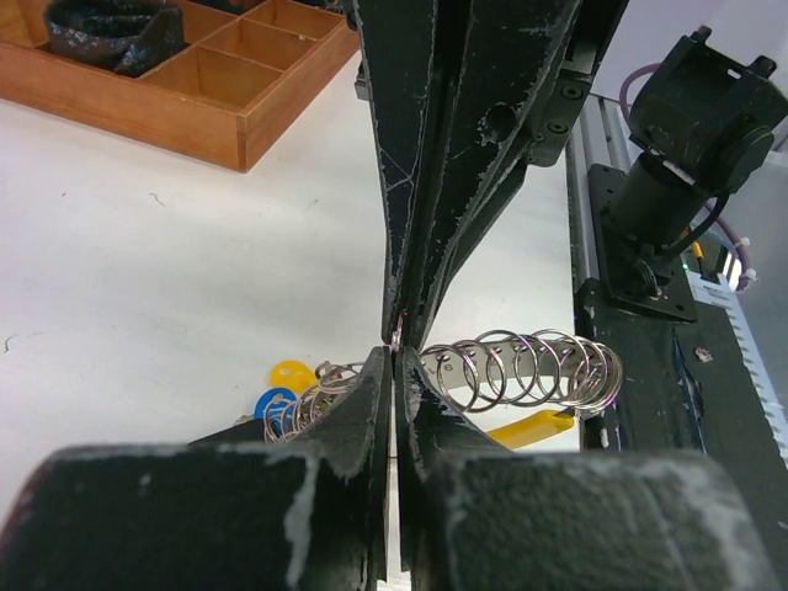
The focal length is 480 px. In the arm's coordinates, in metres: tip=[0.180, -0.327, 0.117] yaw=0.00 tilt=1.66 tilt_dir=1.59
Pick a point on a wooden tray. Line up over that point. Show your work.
Wooden tray: at (269, 43)
Going straight down, the gripper lands at: (360, 496)
Offset right in the image ≈ -0.120 m
Offset up in the image ≈ 0.418 m
Image right, in the arm's axes = (cos(yaw), sin(yaw)) = (cos(0.00), sin(0.00)) = (1.000, 0.000)
Image up, in the arm's axes = (-sin(yaw), cos(yaw)) = (0.000, 1.000)
Move = offset right * image right + offset up * image up = -0.120 * (1.000, 0.000) + 0.418 * (0.000, 1.000) = (-0.120, 0.418) m
Goal = tip + move = (0.180, -0.327) + (-0.120, 0.418) = (0.060, 0.091) m
Length of the move = sqrt((-0.120)^2 + 0.418^2) = 0.435 m
Lined up before moving (within 0.02 m)? 0.435 >= 0.02, so no
